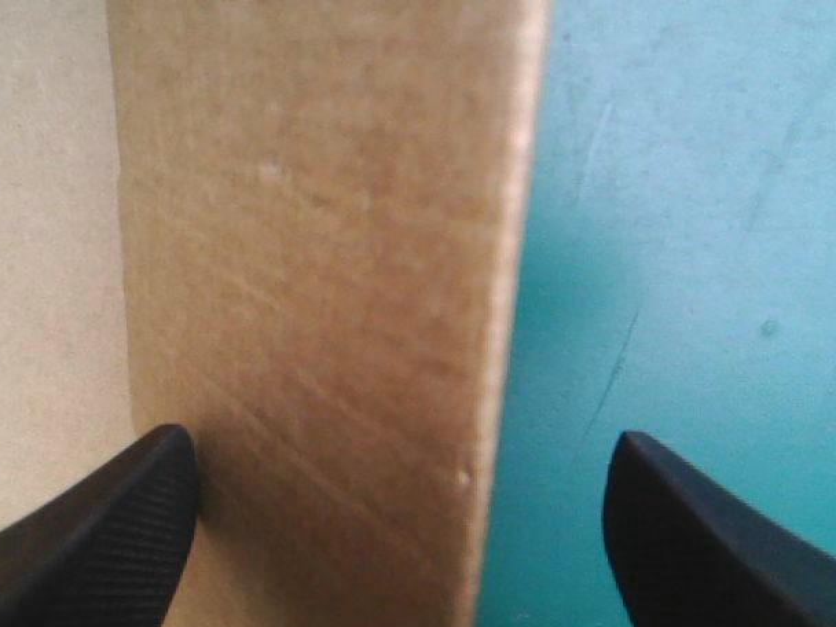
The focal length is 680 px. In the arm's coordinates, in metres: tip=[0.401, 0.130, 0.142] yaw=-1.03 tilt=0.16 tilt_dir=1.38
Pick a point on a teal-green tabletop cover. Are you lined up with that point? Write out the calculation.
Teal-green tabletop cover: at (671, 206)
Where the gripper would land: (401, 476)
Gap right in the image ≈ 0.056 m
Gap up in the image ≈ 0.043 m
Image right, in the arm's axes = (cos(yaw), sin(yaw)) = (cos(-1.03), sin(-1.03)) = (0.515, -0.857)
Image up, in the arm's axes = (-sin(yaw), cos(yaw)) = (0.857, 0.515)
Move = gap right × image right + gap up × image up = 0.056 × (0.515, -0.857) + 0.043 × (0.857, 0.515) = (0.066, -0.026) m
Goal = tip + move = (0.401, 0.130) + (0.066, -0.026) = (0.467, 0.104) m
Length of the move = √(0.066² + (-0.026)²) = 0.071 m
Lined up (within 0.02 m)? 0.071 ≥ 0.02, so no
